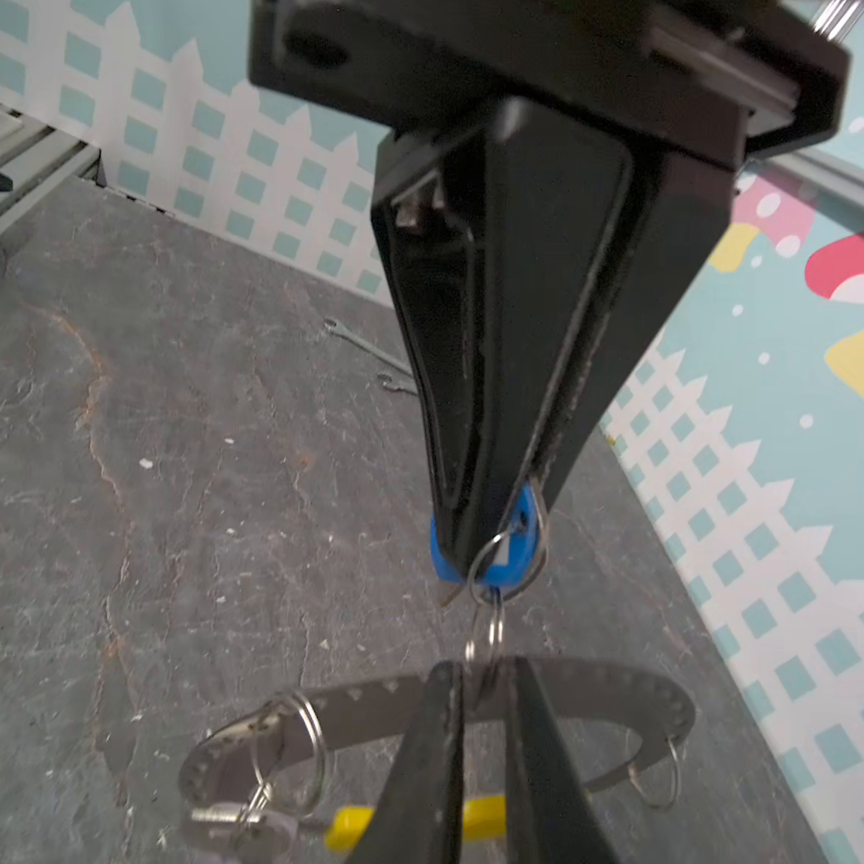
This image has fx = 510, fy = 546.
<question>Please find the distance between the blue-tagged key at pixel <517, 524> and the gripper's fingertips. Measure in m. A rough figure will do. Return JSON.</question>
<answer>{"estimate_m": 0.03}</answer>
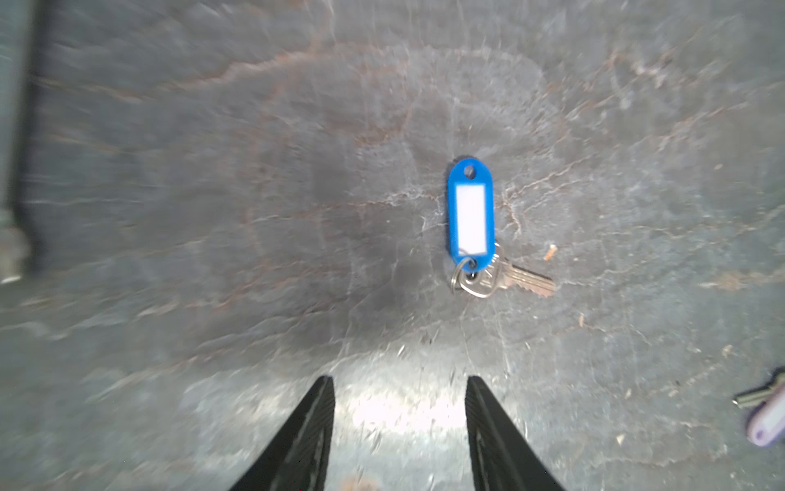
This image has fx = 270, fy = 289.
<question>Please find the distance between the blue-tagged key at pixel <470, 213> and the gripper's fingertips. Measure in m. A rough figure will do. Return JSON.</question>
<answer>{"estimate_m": 0.08}</answer>
